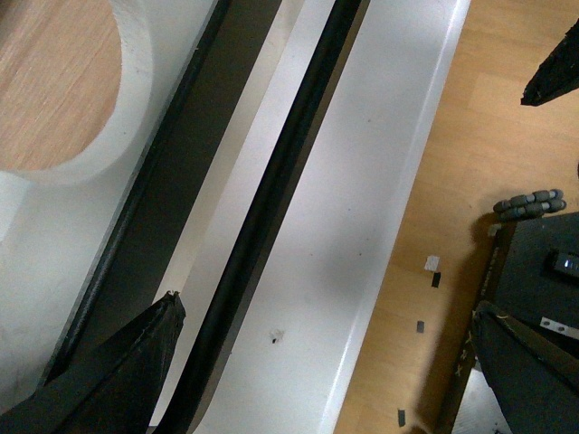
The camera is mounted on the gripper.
What is the true 3D distance from the spot at (71, 320) to the spot at (407, 370)? [cm] No need to be exact. Don't use digits.
Answer: one hundred one centimetres
Quick one: the spot at (315, 323) or the spot at (27, 256), which is farther out from the camera?
Answer: the spot at (315, 323)
What distance is the spot at (424, 221) from the camera at? [cm] No need to be exact. Don't use digits.
Answer: one hundred two centimetres
